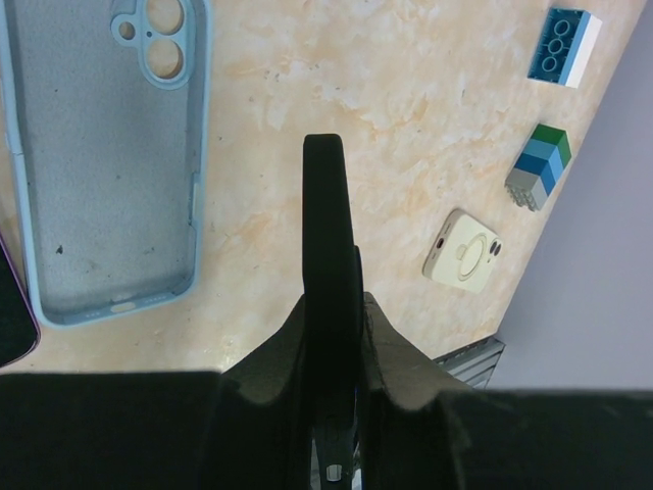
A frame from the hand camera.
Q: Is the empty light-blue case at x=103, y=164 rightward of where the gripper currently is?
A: no
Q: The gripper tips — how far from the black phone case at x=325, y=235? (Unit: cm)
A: Distance is 4.7 cm.
